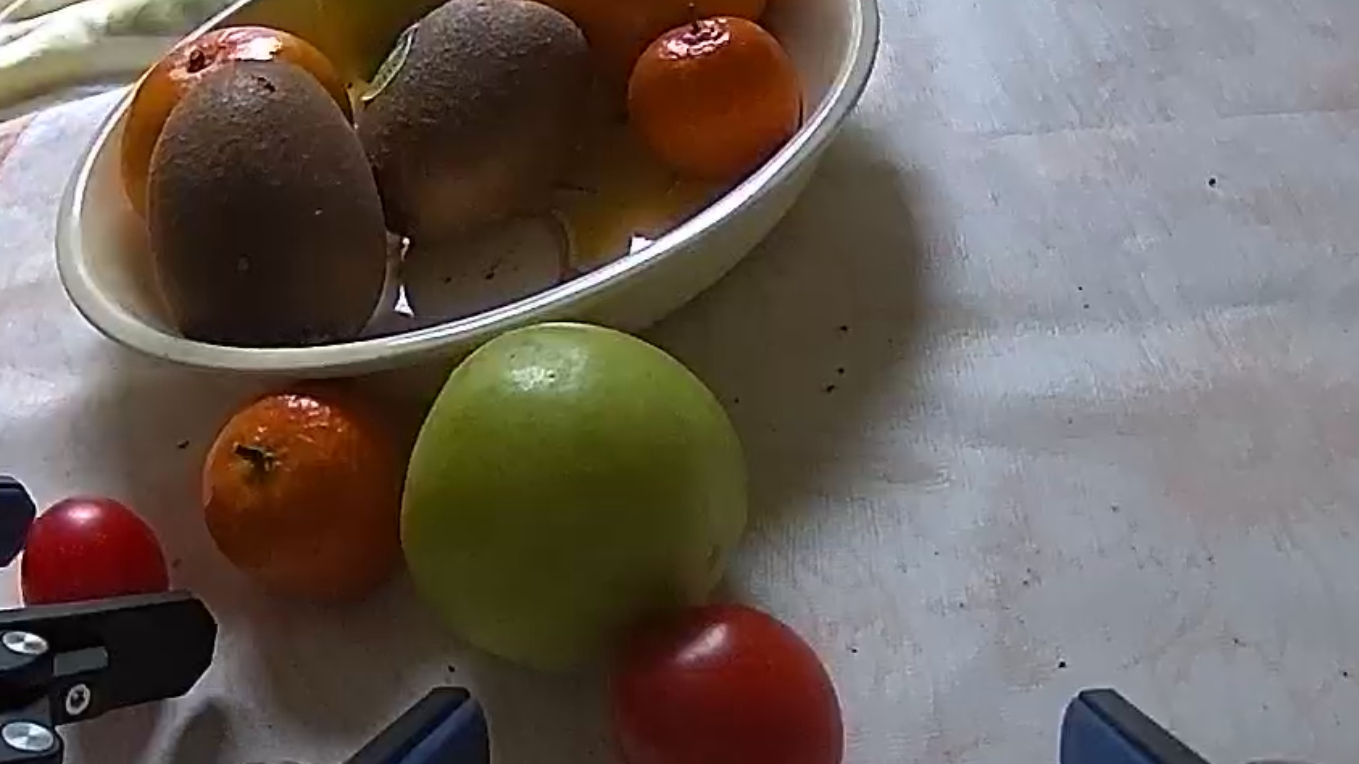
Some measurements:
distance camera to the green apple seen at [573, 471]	16.9 cm.
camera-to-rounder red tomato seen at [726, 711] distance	16.1 cm.
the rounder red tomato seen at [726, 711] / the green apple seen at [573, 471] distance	4.0 cm.
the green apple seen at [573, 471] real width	4.9 cm.
